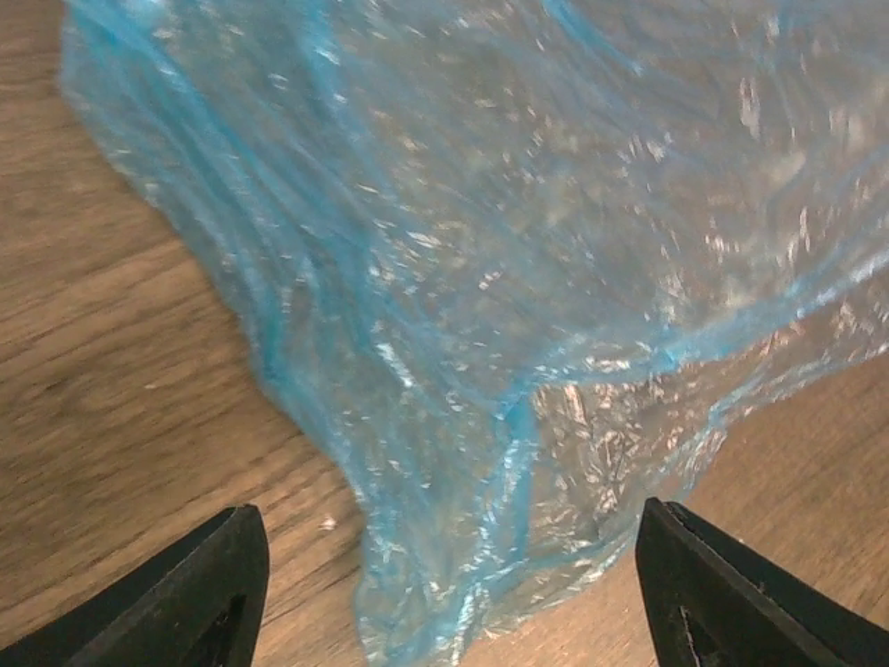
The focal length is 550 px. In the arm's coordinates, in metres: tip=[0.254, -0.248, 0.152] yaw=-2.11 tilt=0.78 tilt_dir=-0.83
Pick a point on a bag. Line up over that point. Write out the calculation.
Bag: at (520, 242)
Where the gripper would land: (358, 522)
Gap right in the picture: about 0.077 m
Gap up in the picture: about 0.137 m
Picture right, in the arm's axes = (cos(yaw), sin(yaw)) = (cos(-2.11), sin(-2.11)) = (-0.513, -0.858)
Picture up, in the arm's axes = (-sin(yaw), cos(yaw)) = (0.858, -0.513)
Move = gap right * picture right + gap up * picture up = 0.077 * (-0.513, -0.858) + 0.137 * (0.858, -0.513) = (0.078, -0.136) m
Goal = tip + move = (0.254, -0.248) + (0.078, -0.136) = (0.332, -0.384) m
Length of the move = sqrt(0.078^2 + (-0.136)^2) = 0.157 m
Lined up before the move (within 0.02 m)? 0.157 >= 0.02, so no
